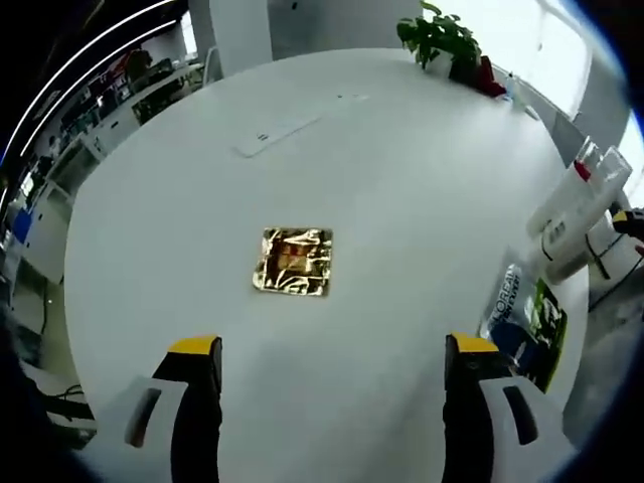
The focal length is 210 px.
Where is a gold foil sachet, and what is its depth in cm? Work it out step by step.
Pixel: (294, 266)
Endpoints: (260, 258), (329, 263)
Size in the image = √((329 - 260)² + (263 - 258)²) = 69 px
Physical size ≈ 6.1 cm
Depth = focal length · physical size / size in the image = 210 · 6.1 / 69 = 18.6 cm
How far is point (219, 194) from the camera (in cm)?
22.6
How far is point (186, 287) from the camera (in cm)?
16.8
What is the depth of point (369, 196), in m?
0.217
